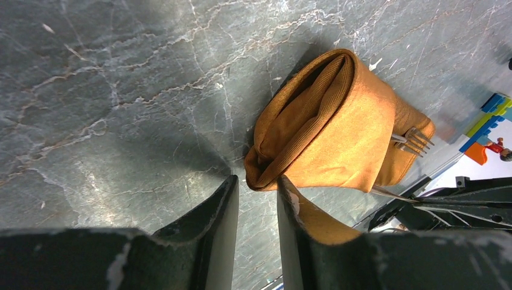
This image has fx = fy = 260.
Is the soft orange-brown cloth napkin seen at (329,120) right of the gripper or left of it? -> right
